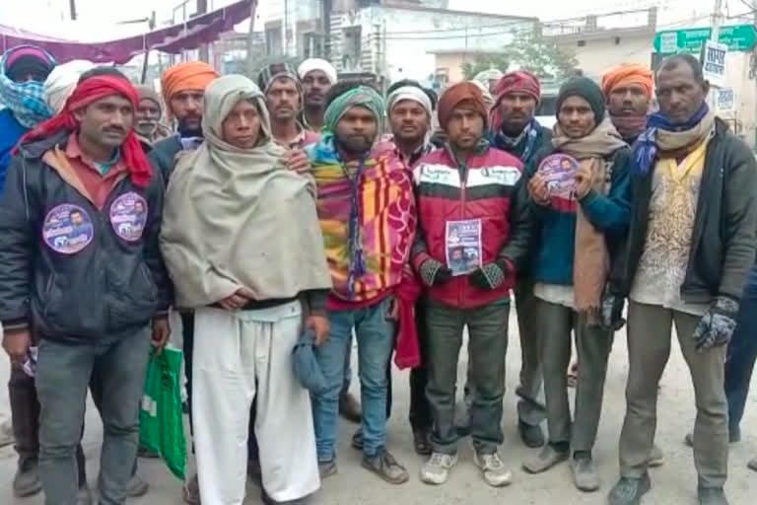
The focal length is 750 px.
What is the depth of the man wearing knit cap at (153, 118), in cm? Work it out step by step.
Opposite edges: (136, 85), (152, 145)
Real size ≈ 33.0 cm
Size in the image = √((152 - 136)² + (145 - 85)²) = 62 px
Distance from the camera = focal length · real size / size in the image = 750 · 33.0 / 62 = 399.2 cm
